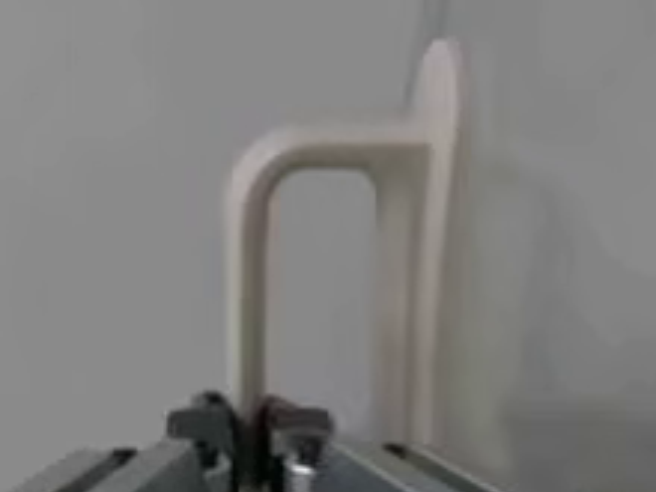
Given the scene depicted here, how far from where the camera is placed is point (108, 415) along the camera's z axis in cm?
67.3

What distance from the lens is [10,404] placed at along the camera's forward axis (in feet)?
2.213

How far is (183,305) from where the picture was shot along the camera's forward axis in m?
0.643

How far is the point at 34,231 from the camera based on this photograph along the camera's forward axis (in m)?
0.624

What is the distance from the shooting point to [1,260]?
631mm

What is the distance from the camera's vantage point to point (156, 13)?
1.857ft

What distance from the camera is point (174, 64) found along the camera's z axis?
1.907ft
